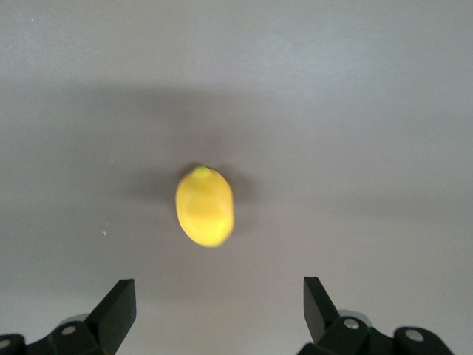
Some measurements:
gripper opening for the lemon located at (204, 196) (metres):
0.059
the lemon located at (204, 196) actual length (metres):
0.086
